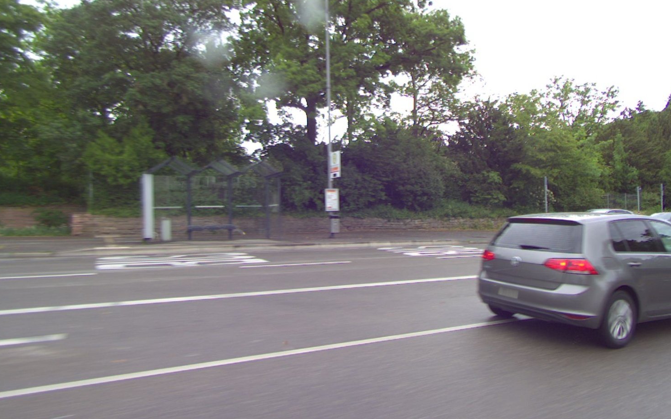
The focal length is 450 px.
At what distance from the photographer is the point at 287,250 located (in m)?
14.4

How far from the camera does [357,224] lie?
24.8m

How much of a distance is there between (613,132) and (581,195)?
12283 millimetres

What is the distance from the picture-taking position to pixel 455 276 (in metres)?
4.54

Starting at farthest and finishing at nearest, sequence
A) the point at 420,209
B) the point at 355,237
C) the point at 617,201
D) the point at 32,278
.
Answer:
the point at 617,201 → the point at 420,209 → the point at 355,237 → the point at 32,278

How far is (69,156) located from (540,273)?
66.2ft

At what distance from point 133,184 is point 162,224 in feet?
16.0

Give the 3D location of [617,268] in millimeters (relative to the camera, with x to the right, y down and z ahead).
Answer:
(3067, 613, 4793)

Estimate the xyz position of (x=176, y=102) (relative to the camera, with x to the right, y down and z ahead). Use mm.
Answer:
(-7560, -4911, 21528)

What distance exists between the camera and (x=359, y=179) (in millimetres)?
24603

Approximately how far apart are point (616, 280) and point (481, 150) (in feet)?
90.1

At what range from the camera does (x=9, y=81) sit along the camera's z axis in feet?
73.4

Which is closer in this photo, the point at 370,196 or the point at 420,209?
the point at 370,196

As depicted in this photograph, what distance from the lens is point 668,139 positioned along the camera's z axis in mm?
40727

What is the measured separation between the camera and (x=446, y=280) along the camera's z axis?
15.3ft

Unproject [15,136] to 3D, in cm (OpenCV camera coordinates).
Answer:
(-1528, -335, 2175)

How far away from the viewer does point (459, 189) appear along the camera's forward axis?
30714 mm

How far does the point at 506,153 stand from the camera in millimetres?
30190

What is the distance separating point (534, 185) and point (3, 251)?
33.0 meters

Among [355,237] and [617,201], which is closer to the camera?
[355,237]

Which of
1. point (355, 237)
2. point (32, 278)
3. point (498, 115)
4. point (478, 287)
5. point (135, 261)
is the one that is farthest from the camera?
point (498, 115)

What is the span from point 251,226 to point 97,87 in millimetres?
9006

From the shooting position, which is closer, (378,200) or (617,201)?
(378,200)
